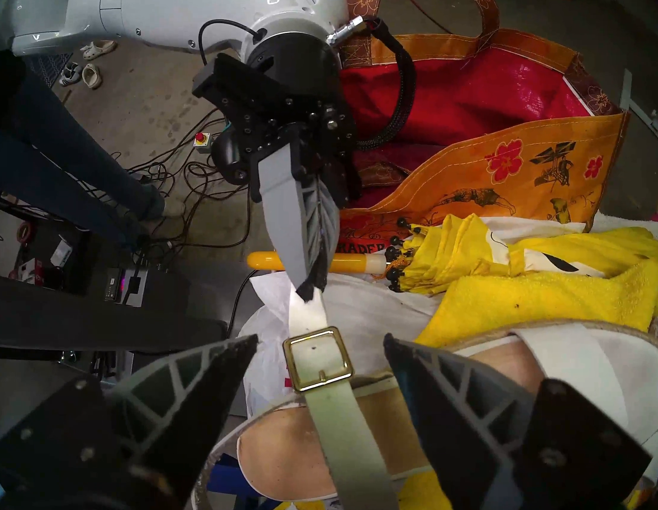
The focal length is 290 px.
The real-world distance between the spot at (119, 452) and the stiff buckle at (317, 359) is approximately 3.5 inches.
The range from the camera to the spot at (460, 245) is 9.5 inches.
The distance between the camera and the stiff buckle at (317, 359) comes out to 5.1 inches.
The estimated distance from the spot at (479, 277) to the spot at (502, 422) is 6.7 inches.
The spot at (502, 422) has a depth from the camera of 2.4 inches.
